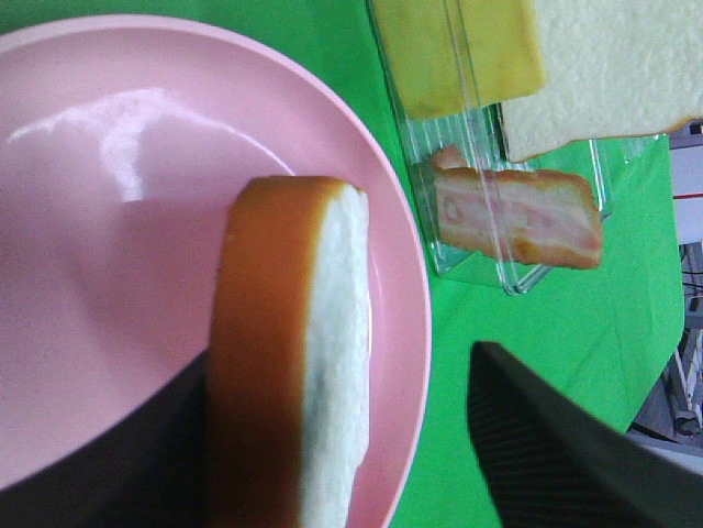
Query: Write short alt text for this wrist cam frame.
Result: A gripper holds a slice of bread over a pink plate, with more food in a clear rack on a green surface.
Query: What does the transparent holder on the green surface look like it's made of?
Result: Clear plastic or acrylic
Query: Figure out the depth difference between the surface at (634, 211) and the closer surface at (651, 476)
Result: 17.7 inches
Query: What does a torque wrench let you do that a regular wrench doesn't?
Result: It lets you tighten a fastener to a specific torque so you don't over- or under-tighten it.
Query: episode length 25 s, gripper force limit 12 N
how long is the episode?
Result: 25 s
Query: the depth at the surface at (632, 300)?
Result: 20.0 inches
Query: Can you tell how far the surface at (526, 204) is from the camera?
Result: 9.4 inches
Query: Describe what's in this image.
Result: A close-up wrist-camera view shows a bread slice between dark, blurry gripper fingers over a pink plate, with a clear holder of yellow, white and bacon-like food items on a green surface behind it.
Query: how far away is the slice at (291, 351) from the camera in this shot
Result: 3.3 inches
